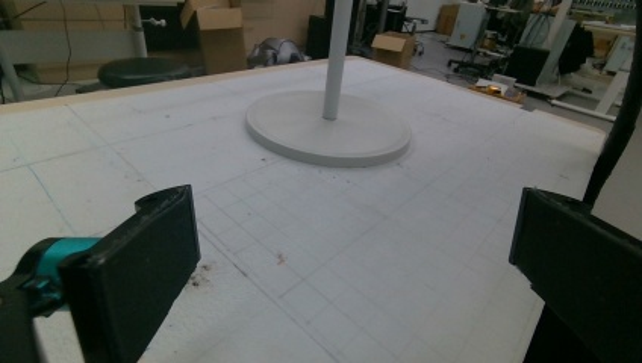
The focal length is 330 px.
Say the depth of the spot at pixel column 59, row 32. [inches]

65.4

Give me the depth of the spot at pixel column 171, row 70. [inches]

47.0

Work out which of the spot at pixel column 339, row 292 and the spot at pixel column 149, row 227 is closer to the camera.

spot at pixel column 149, row 227

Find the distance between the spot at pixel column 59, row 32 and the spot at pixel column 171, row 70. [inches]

38.7

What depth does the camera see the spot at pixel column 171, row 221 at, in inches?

2.9

